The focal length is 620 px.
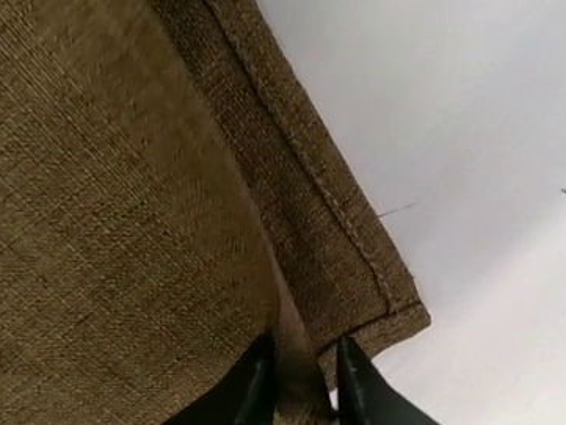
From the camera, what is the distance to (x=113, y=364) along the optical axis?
14.8cm

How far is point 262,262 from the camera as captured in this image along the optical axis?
0.475 ft

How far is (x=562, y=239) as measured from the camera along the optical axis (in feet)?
0.543

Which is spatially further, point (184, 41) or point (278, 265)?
point (278, 265)

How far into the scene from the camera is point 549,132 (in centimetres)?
15.3

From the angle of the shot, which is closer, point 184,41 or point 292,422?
point 184,41

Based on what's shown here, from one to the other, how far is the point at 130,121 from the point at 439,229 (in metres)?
0.079

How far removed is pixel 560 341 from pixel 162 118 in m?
0.134

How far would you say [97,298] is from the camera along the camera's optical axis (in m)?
0.141

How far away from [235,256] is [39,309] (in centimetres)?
4.5

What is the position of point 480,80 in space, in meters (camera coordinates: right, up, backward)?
(0.046, 0.030, -0.144)

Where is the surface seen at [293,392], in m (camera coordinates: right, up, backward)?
(0.003, -0.044, -0.148)

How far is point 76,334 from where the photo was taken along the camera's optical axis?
0.469 feet

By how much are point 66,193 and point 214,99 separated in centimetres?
3.6

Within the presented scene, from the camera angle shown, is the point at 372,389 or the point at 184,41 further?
the point at 184,41

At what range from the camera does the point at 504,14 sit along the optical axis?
13.9 centimetres

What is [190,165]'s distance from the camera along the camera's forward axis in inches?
5.23

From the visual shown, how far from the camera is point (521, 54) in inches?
5.65

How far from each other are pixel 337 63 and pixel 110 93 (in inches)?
1.87

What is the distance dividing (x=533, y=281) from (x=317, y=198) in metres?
0.072

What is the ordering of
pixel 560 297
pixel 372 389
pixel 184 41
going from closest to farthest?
pixel 372 389
pixel 184 41
pixel 560 297

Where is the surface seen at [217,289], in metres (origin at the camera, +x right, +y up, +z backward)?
(-0.015, -0.018, -0.145)

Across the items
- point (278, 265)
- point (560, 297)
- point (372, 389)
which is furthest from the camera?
point (560, 297)
